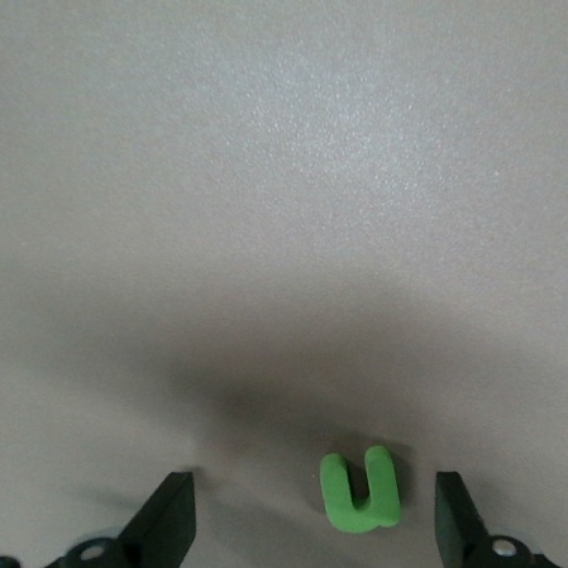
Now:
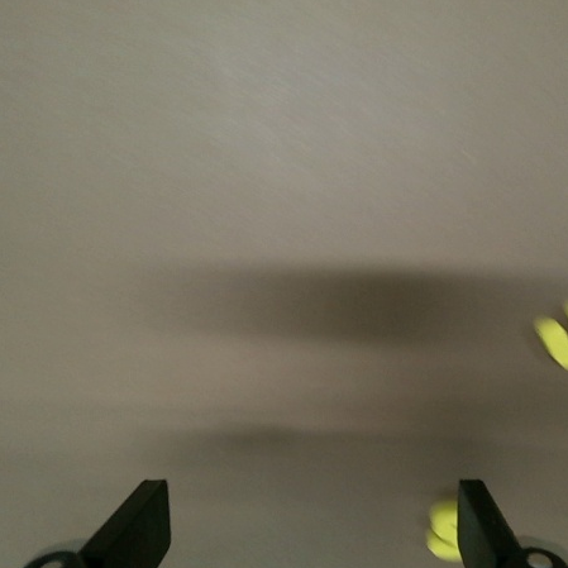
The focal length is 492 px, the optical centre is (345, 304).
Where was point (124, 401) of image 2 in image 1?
[49, 390]
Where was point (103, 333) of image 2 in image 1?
[61, 287]
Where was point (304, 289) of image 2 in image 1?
[356, 335]
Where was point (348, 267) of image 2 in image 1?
[423, 330]
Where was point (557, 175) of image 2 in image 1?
out of view
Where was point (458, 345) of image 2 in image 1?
[514, 478]
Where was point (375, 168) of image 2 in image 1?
[506, 223]
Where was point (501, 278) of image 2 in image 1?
out of view
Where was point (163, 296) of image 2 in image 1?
[168, 272]
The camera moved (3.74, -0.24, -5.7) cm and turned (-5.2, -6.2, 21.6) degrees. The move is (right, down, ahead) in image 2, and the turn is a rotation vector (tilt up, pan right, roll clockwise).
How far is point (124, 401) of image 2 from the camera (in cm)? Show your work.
Match in image 1: (49, 390)
Lens distortion: small
Without the rotation = (49, 390) rotated by (5.2, 6.2, -21.6) degrees = (161, 428)
Shift in x = 161 − 124 = 37 px
Pixels from centre = 161 − 345 = -184 px
Depth = (focal length × move right − pixels from centre × move ahead) ÷ shift = (492 × 3.74 − (-184) × (-5.7)) ÷ 37 = (1840.08 − 1048.8) ÷ 37 = 791.28 ÷ 37 = 21.4 cm
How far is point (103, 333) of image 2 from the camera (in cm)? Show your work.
Match in image 1: (61, 287)
Lens distortion: small
Without the rotation = (61, 287) rotated by (5.2, 6.2, -21.6) degrees = (132, 336)
Shift in x = 132 − 103 = 29 px
Pixels from centre = 132 − 345 = -213 px
Depth = (focal length × move right − pixels from centre × move ahead) ÷ shift = (492 × 3.74 − (-213) × (-5.7)) ÷ 29 = (1840.08 − 1214.1) ÷ 29 = 625.98 ÷ 29 = 21.6 cm
